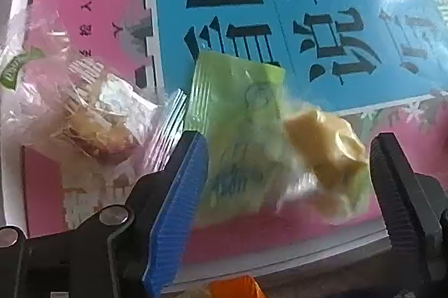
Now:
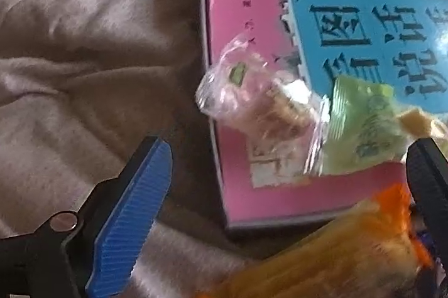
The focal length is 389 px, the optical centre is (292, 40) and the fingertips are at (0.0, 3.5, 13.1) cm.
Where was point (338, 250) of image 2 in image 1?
out of view
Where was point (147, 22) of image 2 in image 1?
out of view
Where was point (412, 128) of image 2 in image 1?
[302, 146]
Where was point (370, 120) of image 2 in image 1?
[243, 126]
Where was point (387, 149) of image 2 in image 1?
[257, 186]
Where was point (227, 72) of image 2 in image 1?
[4, 64]
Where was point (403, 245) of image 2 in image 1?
out of view
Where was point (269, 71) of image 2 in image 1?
[70, 59]
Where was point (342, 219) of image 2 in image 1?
out of view
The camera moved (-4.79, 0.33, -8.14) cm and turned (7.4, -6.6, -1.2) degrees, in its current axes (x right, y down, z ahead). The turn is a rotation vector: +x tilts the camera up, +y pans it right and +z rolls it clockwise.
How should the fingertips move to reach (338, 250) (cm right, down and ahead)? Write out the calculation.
Match in image 1: out of view, so can't triangulate
Depth by eye ~ 13.8 cm
Right of the camera ~ 1.8 cm
Down from the camera ~ 8.4 cm
Offset = (right, down, depth) - fingertips = (1.8, 8.4, 13.8) - (0.0, 3.5, 13.1) = (1.8, 4.9, 0.7) cm
Is that point where the fingertips would close? no
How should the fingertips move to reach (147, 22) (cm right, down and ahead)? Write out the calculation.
Match in image 1: out of view, so can't triangulate
Depth by eye ~ 22.0 cm
Right of the camera ~ -8.6 cm
Down from the camera ~ -1.1 cm
Offset = (right, down, depth) - fingertips = (-8.6, -1.1, 22.0) - (0.0, 3.5, 13.1) = (-8.6, -4.6, 8.9) cm
Is that point where the fingertips would close? no
